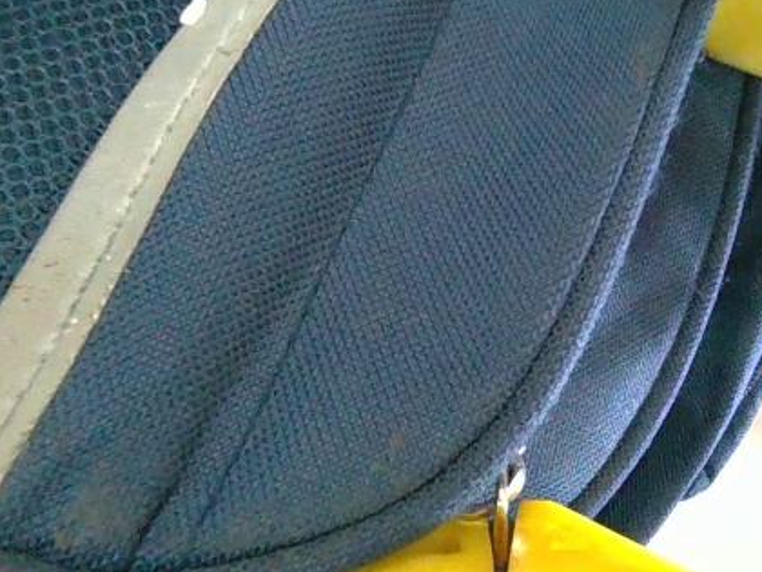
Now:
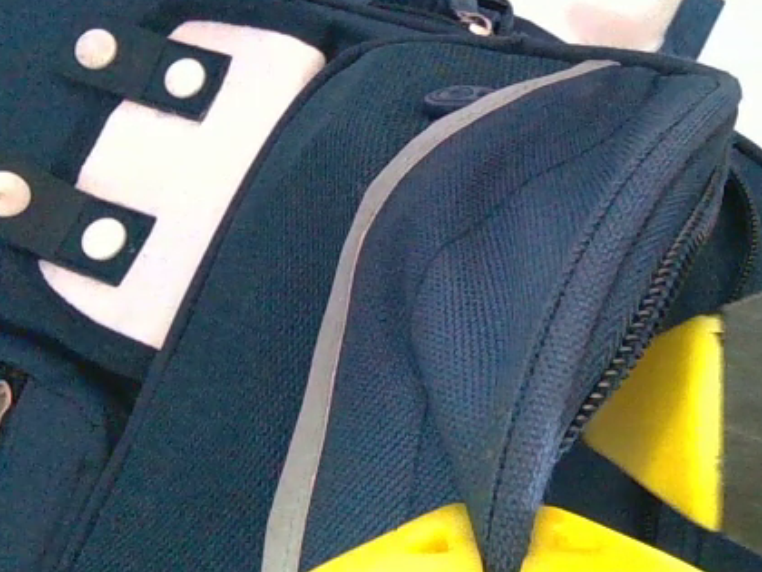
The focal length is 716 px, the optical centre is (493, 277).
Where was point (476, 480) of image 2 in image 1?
moved
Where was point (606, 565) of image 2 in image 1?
on the gripper
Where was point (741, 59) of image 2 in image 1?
out of view
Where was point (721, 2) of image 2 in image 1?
out of view
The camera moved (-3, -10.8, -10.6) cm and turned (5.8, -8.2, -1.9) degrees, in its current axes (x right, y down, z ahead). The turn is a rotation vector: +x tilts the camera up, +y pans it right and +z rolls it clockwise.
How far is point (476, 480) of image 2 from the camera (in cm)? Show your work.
In image 1: it moved, so can't triangulate
Estimated depth ≈ 8.4 cm
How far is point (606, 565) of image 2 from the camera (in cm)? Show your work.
In image 1: it moves with the camera, so can't triangulate
Estimated depth ≈ 7.4 cm
